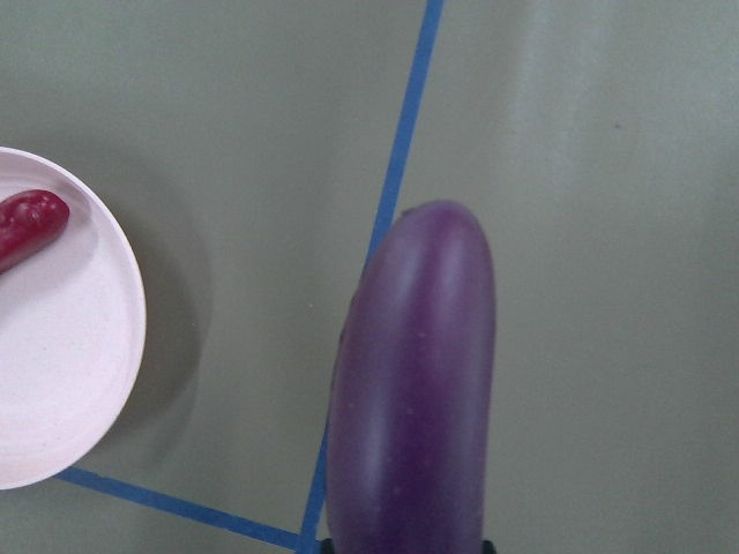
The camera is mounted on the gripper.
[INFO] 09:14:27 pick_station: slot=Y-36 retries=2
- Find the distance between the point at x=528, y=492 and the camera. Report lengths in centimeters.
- Maybe 31 cm.
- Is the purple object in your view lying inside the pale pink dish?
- No, the purple object is outside the dish, to its right.
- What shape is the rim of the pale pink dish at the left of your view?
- The part of the rim in view is curved, like part of a circle.
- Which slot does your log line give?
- The log line gives slot Y-36.
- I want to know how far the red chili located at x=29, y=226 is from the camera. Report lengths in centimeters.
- About 32 cm.
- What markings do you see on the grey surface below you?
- It has straight blue lines that meet near the bottom of the view.
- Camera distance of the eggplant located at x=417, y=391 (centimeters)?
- Looks like 15 cm.
